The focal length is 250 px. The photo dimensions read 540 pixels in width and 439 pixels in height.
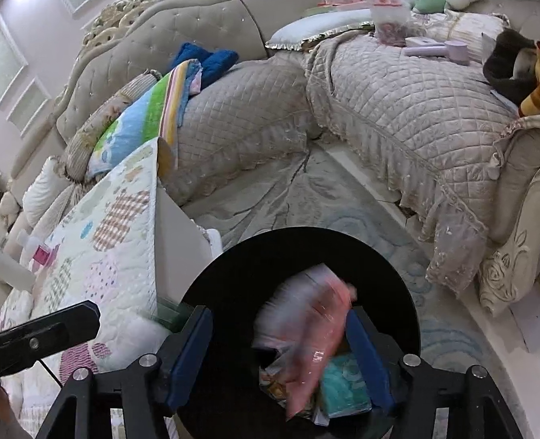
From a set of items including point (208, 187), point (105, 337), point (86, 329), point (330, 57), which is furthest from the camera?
point (208, 187)

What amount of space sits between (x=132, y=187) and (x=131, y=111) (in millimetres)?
770

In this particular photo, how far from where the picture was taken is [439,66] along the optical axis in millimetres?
451

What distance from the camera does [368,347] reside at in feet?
0.26

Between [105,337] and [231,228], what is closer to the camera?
[105,337]

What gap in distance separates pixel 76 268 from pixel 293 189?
0.79 metres

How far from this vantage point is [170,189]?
105.8cm

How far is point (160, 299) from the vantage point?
0.22 m

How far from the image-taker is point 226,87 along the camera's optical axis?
93.3 cm

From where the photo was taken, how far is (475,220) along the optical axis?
35.6cm

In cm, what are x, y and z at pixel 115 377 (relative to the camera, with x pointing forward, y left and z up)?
(5.9, 5.4, -5.2)

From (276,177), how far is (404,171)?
57.0 cm

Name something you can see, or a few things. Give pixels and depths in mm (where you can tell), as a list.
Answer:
- orange snack wrapper (313, 335)
- teal packet (343, 388): 216 mm
- green box (170, 313): 208 mm

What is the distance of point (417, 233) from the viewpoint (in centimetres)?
65.1

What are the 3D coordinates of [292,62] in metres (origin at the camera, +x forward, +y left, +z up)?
(0.984, -0.097, 0.732)

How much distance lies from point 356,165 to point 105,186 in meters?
0.85

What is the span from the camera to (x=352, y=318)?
104 mm

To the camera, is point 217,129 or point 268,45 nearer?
point 217,129
